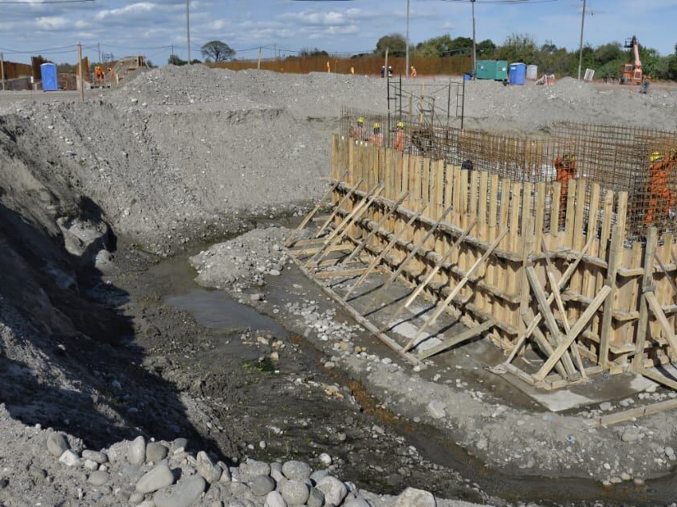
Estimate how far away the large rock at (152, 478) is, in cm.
548.0
